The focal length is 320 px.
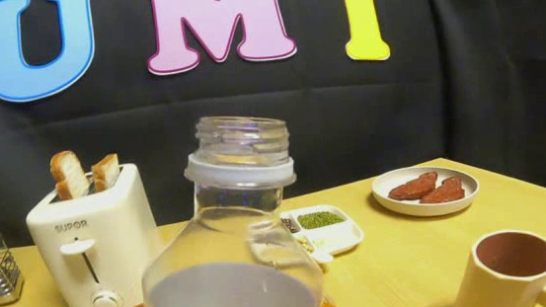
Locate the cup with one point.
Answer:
(503, 291)

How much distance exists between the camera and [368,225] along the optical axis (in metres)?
0.481

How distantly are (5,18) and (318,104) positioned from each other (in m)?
0.776

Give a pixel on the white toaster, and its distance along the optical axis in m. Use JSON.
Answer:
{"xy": [94, 242], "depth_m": 0.256}

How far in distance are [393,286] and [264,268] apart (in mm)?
308

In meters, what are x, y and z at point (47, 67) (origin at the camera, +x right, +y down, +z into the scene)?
(-0.453, -0.213, 0.525)

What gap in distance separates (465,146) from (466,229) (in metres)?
0.691

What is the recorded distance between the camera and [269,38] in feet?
2.299

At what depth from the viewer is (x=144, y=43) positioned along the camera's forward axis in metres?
0.600

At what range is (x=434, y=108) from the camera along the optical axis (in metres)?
0.944

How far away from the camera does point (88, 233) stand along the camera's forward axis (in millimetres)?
256

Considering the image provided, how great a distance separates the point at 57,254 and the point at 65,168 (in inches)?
5.35

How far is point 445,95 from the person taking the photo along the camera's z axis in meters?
0.968

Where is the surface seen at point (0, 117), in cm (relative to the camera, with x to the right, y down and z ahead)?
(-55.8, -9.7, 49.1)

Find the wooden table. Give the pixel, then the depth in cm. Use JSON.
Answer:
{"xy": [415, 276], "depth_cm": 32.7}

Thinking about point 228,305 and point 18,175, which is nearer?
point 228,305

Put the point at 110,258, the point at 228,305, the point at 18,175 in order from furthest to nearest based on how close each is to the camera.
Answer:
the point at 18,175
the point at 110,258
the point at 228,305

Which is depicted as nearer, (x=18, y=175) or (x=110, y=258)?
(x=110, y=258)

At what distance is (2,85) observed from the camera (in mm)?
485

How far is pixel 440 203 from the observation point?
0.487 metres
